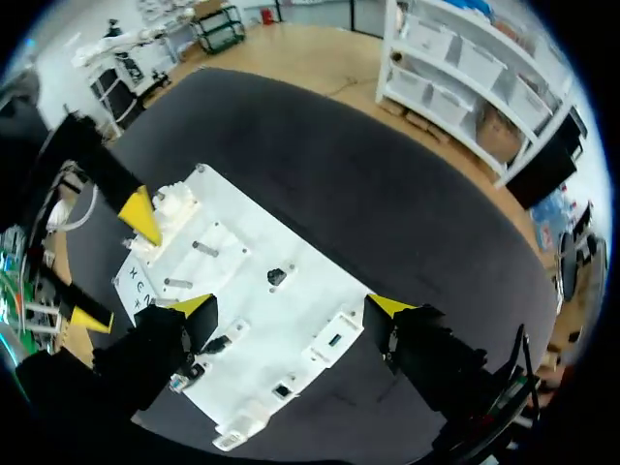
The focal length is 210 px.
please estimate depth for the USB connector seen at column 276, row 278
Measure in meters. 0.181 meters.
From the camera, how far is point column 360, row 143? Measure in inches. 10.0 inches.
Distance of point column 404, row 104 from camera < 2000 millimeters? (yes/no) Yes.
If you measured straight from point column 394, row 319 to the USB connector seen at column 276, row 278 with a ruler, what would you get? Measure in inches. 5.0 inches.
